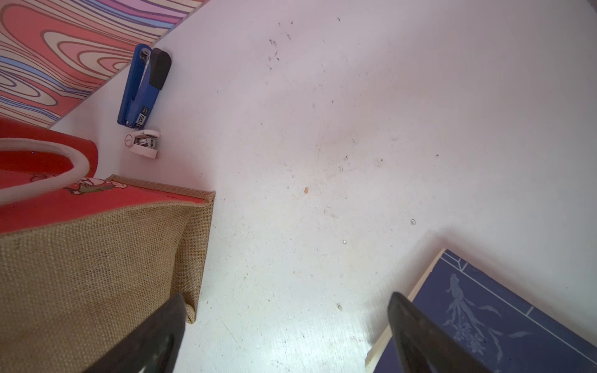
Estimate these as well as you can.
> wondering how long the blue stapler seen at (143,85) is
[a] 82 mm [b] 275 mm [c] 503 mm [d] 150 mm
d
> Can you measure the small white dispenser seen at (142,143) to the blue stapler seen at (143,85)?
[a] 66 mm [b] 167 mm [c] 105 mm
c
